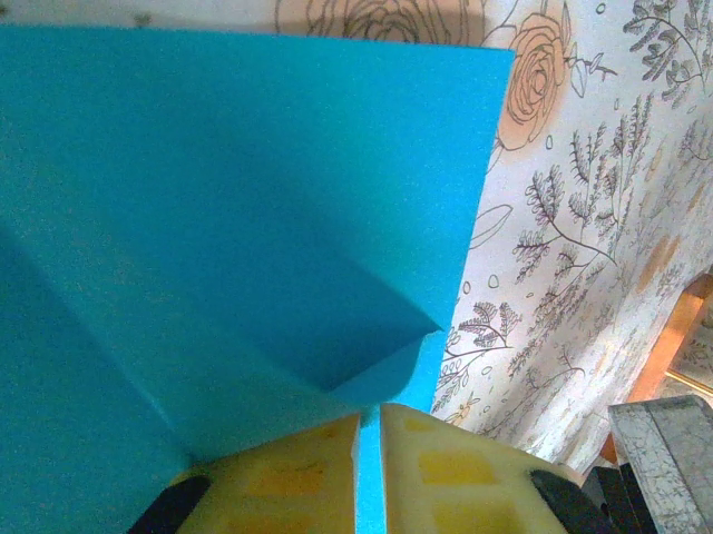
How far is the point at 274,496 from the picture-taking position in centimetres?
6.0

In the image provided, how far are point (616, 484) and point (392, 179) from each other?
0.151 m

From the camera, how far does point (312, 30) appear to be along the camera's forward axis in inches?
2.09

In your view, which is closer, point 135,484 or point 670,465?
point 135,484

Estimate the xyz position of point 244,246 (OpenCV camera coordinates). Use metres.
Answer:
(-0.016, -0.003, 0.062)

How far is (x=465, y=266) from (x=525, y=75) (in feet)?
0.137

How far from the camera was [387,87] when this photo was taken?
0.065 metres

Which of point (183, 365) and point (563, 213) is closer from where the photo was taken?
point (183, 365)

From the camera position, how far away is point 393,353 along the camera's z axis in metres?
0.097

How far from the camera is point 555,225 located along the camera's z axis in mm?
128

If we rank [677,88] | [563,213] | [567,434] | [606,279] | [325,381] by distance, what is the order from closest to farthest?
[325,381] < [563,213] < [677,88] < [606,279] < [567,434]

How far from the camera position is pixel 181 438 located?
0.067 meters

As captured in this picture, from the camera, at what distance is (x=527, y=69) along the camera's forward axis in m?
0.086

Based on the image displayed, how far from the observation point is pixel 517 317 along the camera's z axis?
0.137 meters

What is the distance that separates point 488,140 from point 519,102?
1.1cm

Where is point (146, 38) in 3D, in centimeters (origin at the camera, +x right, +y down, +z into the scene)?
(-2.2, -2.4, 4.4)

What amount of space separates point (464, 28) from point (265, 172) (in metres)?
0.040

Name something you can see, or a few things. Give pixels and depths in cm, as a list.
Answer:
- floral-printed desk (569, 256): 14.8 cm
- folded teal paper (223, 223): 5.8 cm
- orange-brown strip (677, 334): 42.6 cm
